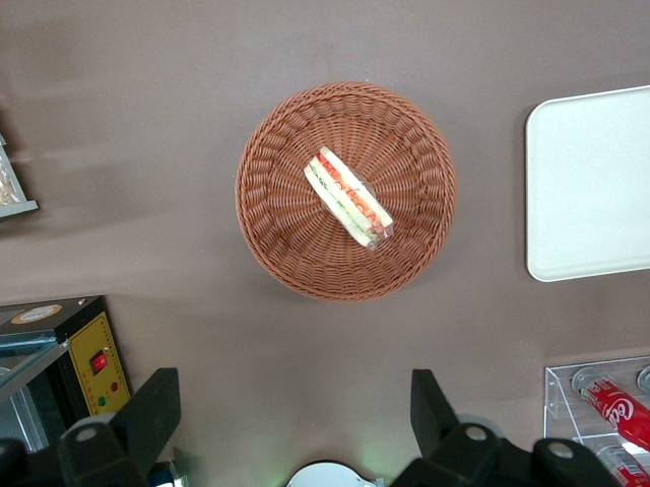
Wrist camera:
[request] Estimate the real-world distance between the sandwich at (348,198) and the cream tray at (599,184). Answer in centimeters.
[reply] around 38 cm
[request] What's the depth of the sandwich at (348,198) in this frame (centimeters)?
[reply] around 49 cm
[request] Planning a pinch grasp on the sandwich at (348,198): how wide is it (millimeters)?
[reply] around 53 mm
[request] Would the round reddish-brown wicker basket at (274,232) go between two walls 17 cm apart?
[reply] no
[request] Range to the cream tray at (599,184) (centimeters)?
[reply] around 57 cm
